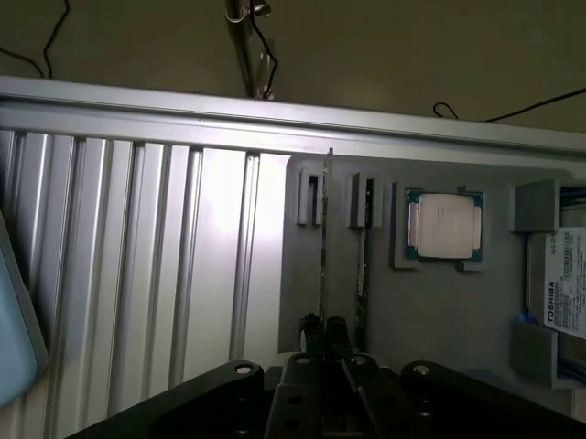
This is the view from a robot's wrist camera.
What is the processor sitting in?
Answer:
A grey holder
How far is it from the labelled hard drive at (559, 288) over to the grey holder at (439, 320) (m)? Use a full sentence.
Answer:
The distance from the labelled hard drive at (559, 288) to the grey holder at (439, 320) is 0.073 metres.
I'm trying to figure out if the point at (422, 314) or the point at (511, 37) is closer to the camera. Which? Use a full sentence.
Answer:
Of the point at (422, 314) and the point at (511, 37), the camera is closer to the point at (422, 314).
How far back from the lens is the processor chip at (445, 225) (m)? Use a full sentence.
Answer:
In camera coordinates, the processor chip at (445, 225) has a depth of 0.235 metres.
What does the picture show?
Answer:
A robot gripper holding a thin part over a grey fixture that holds computer components, next to a ridged metal surface.
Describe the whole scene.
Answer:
A black gripper holds a thin, flat part upright above a grey fixture plate with holders for computer parts. A processor and a Toshiba-labelled drive sit in the fixture, beside a ridged, silvery metal surface. A light blue object shows at the left edge, and some black cables lie on the plain surface at the top.
